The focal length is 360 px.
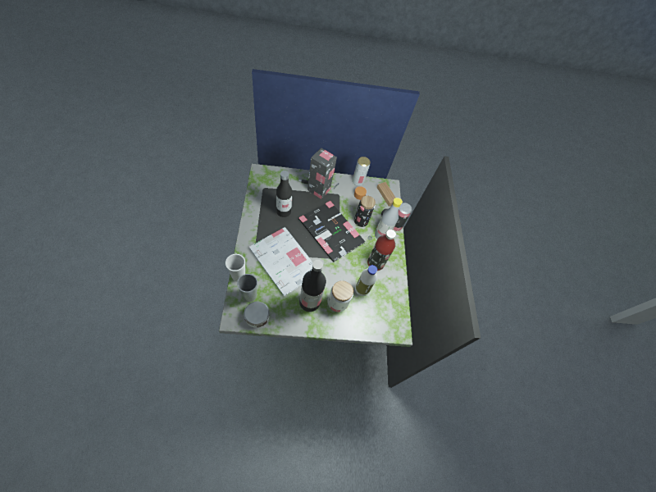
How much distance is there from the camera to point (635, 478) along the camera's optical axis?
1919 millimetres

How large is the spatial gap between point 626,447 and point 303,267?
2.15m

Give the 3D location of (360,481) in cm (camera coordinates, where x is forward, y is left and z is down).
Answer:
(176.0, -16.0, 116.2)

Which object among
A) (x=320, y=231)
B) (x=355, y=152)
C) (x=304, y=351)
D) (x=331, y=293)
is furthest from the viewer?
(x=304, y=351)

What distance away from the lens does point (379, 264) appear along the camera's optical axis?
4.384ft

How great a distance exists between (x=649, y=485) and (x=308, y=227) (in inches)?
90.70

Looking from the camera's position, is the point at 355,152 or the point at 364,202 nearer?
the point at 364,202

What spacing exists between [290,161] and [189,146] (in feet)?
4.04

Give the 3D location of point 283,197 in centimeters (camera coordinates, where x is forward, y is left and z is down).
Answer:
(133.9, 16.8, -18.3)

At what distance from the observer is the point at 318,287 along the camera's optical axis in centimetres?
110.1

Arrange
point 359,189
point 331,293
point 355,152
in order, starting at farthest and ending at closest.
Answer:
point 355,152, point 359,189, point 331,293

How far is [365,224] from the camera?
4.776 feet

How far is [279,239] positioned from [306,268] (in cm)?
16.3

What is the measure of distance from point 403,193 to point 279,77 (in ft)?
4.97

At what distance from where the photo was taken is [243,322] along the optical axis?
1222 mm

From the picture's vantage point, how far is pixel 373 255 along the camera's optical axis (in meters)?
1.32

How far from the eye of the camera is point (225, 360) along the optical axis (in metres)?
1.96

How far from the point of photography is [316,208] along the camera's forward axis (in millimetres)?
1480

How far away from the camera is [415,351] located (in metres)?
1.63

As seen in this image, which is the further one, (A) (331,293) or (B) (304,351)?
(B) (304,351)

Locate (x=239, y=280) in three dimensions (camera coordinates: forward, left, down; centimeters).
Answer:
(117.9, 29.4, 11.5)

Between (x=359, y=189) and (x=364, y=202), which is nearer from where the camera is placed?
(x=364, y=202)

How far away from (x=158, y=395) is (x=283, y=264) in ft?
3.65
